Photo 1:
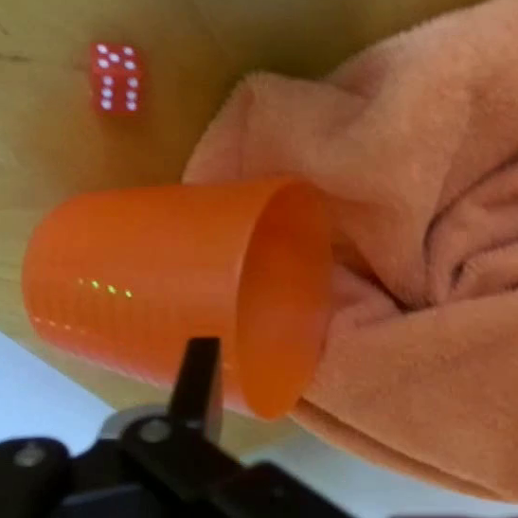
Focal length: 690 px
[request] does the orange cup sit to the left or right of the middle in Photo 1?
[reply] left
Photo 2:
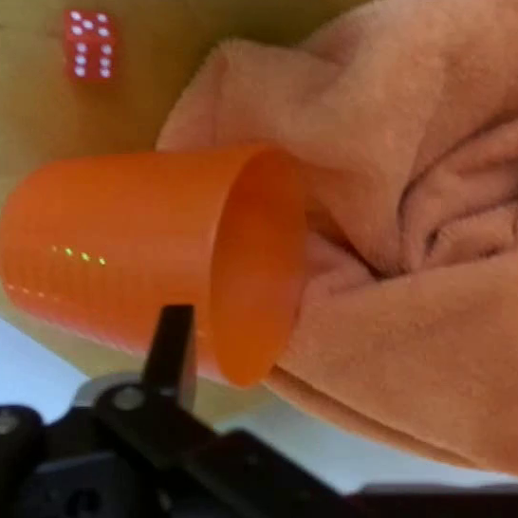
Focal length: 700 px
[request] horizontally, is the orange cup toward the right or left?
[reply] left
